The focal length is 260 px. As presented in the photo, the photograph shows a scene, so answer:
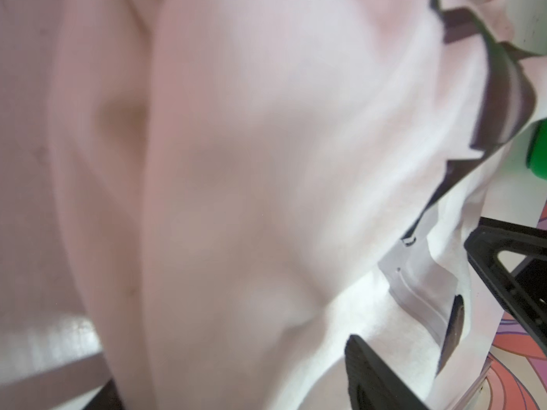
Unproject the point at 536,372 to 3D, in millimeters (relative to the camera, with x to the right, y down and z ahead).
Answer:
(512, 307, 555)

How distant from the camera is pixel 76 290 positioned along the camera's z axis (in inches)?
2.88

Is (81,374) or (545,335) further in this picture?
(545,335)

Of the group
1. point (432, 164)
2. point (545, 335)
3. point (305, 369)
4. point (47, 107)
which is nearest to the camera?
point (47, 107)

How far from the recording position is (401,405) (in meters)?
0.066

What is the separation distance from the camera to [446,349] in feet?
0.569

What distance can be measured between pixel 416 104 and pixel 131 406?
10.7cm

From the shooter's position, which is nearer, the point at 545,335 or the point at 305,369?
the point at 305,369

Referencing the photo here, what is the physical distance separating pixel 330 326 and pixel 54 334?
0.094 meters

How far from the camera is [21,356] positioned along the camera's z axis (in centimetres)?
6.9

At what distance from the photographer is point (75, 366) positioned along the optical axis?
0.079 m

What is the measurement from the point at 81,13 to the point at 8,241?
0.055m

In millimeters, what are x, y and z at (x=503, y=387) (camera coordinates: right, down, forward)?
(488, 364, 599)

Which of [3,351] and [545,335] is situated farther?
[545,335]

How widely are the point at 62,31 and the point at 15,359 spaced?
0.083m

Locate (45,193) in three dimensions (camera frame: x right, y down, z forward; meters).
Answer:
(-0.059, -0.003, 0.063)

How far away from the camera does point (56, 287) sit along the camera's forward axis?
70mm

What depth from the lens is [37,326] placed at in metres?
0.069

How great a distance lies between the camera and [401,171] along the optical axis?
0.245 ft

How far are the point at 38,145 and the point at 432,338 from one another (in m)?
0.195

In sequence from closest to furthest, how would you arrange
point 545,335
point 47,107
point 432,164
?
1. point 47,107
2. point 432,164
3. point 545,335

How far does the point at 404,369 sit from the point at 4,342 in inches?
6.56

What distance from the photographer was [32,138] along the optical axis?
58 mm
